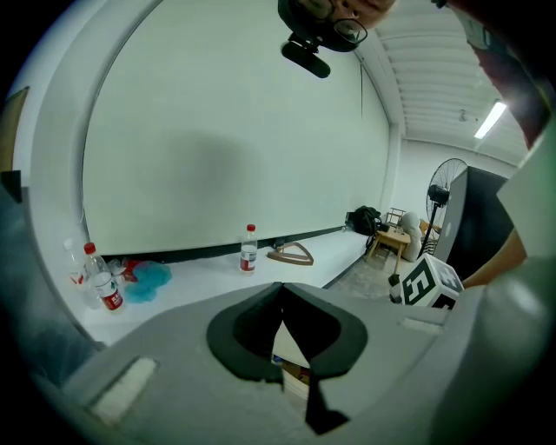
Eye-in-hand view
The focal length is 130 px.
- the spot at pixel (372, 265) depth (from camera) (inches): 58.2
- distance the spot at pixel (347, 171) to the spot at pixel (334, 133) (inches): 14.8
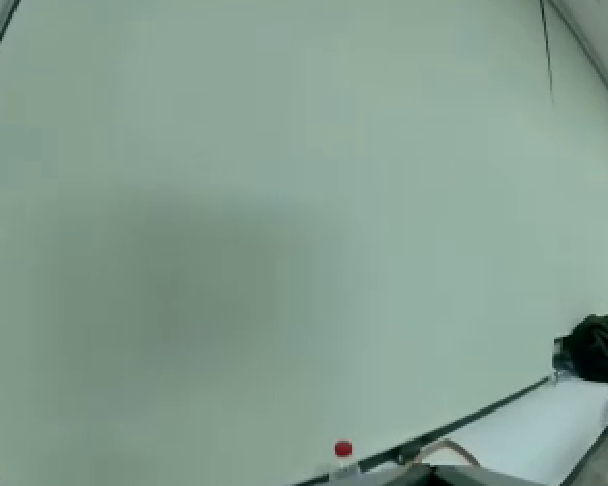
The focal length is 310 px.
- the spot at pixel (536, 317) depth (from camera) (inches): 36.9
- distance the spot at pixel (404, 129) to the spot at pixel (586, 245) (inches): 52.3
